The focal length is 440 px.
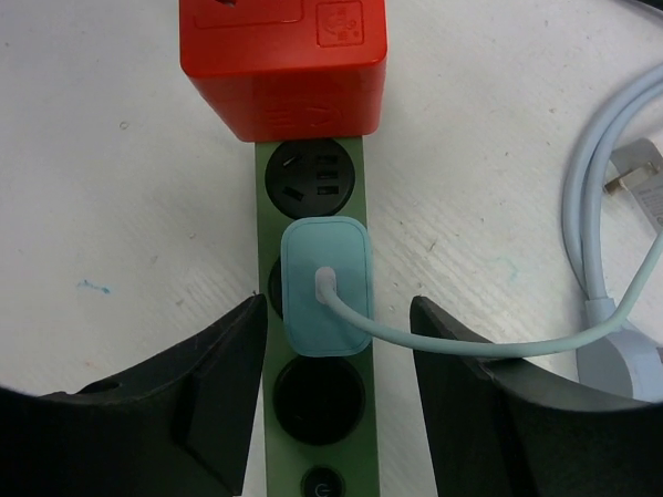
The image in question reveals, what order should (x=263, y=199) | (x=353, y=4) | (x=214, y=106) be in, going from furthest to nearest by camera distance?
(x=263, y=199)
(x=214, y=106)
(x=353, y=4)

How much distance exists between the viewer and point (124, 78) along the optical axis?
217 mm

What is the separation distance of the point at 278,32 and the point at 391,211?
0.342 feet

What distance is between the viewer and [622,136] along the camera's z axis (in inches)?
7.98

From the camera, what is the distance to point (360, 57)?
0.12 meters

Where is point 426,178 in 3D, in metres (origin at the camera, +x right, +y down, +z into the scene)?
(0.045, -0.033, 0.207)

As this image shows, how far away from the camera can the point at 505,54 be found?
210mm

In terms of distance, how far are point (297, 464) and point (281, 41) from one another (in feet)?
0.49

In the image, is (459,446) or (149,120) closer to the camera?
(459,446)

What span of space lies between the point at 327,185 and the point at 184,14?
3.06 inches

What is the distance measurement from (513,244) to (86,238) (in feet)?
0.67

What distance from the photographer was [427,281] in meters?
0.20

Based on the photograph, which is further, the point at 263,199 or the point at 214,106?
the point at 263,199

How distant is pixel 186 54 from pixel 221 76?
12 millimetres

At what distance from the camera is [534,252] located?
0.661ft

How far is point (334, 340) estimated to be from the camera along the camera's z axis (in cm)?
13.1

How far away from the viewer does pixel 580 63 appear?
0.681 ft

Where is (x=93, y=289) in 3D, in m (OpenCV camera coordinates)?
(-0.114, 0.020, 0.209)

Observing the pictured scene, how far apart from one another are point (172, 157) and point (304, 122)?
8.7 centimetres

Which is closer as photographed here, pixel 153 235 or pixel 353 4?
pixel 353 4

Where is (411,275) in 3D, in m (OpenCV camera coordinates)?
(0.037, 0.012, 0.203)

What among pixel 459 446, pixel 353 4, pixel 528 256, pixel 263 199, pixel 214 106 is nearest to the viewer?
pixel 459 446

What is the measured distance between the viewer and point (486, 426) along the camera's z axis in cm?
7.3
